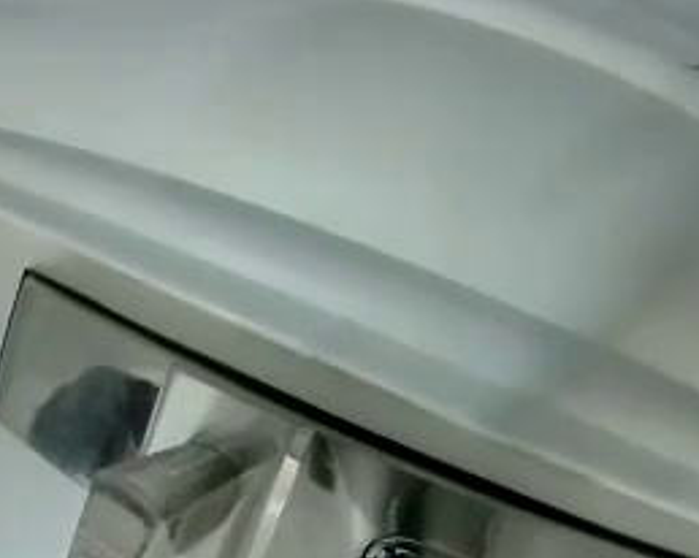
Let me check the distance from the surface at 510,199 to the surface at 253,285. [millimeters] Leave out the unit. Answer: 69
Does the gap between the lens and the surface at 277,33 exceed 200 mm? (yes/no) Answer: No.
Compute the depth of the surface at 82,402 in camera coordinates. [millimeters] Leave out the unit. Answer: 143
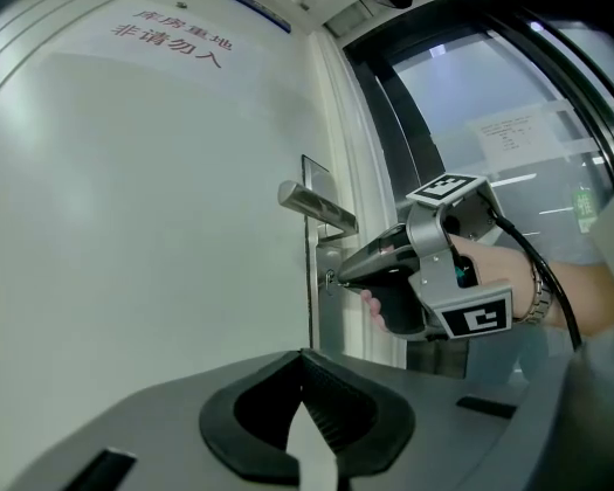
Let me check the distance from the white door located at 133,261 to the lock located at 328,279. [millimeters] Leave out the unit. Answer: 223
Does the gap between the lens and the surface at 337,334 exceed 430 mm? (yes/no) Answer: No.
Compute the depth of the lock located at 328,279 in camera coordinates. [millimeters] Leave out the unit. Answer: 247
